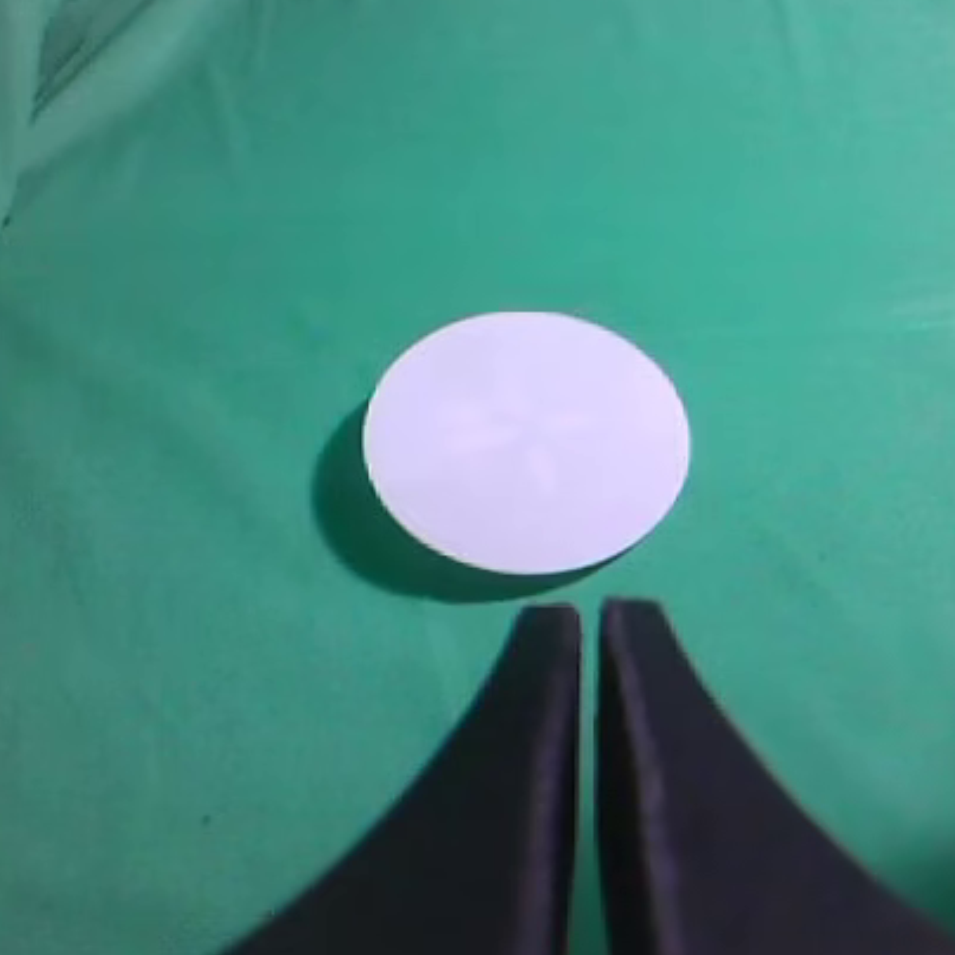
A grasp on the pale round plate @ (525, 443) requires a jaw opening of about 12 cm.
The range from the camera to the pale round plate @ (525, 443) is 42 cm.
